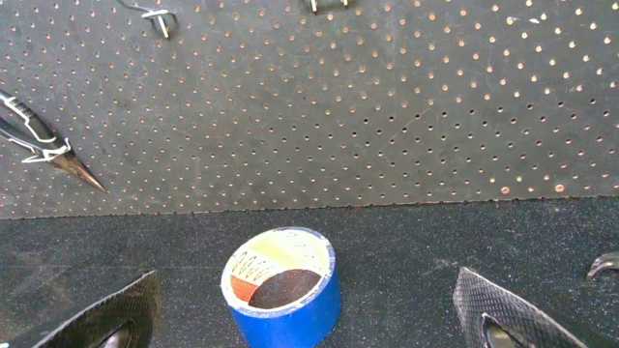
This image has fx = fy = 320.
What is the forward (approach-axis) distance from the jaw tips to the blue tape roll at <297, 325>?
roughly 6.7 cm
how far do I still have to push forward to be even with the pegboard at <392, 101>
roughly 23.9 cm
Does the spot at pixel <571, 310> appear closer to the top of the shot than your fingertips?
no
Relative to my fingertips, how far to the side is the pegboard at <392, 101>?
right 7.9 cm
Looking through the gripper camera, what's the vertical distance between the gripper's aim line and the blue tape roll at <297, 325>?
down 11.5 cm
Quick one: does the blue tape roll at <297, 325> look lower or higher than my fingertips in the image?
lower
